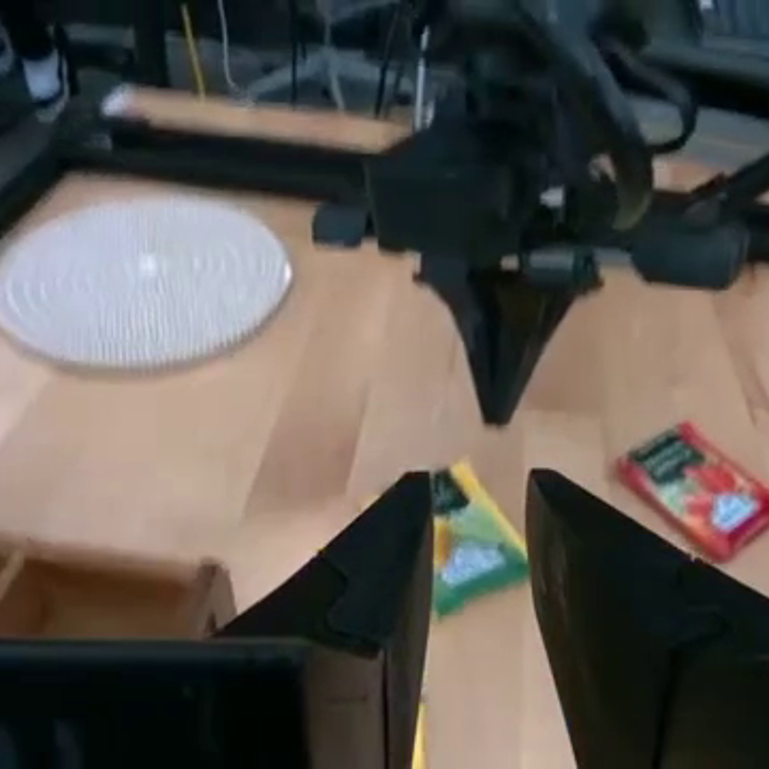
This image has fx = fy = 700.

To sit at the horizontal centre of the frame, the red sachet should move left.
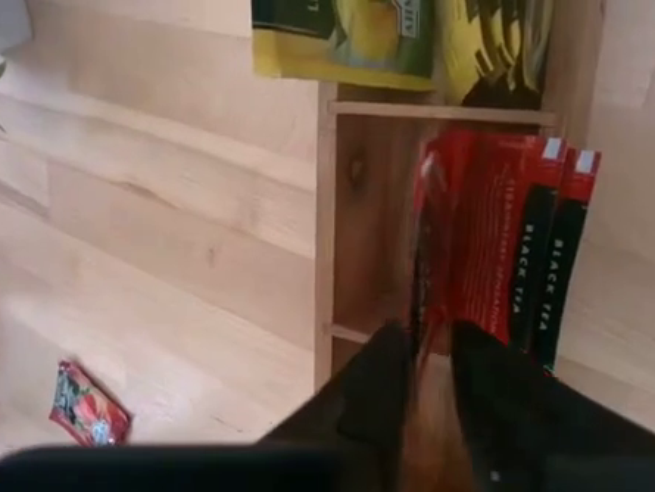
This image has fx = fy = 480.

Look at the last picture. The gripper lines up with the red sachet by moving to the left.
